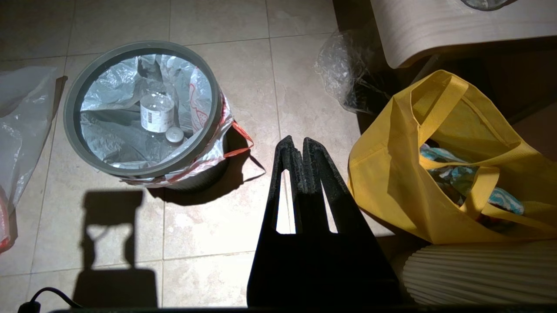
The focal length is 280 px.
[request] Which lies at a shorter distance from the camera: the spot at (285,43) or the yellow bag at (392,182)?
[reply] the yellow bag at (392,182)
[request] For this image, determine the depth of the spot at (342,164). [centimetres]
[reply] 74.3 cm
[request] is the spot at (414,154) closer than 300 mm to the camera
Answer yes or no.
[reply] no
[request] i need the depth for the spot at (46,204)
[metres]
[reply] 0.707 m
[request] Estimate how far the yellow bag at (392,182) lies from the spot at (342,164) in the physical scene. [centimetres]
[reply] 19.0 cm
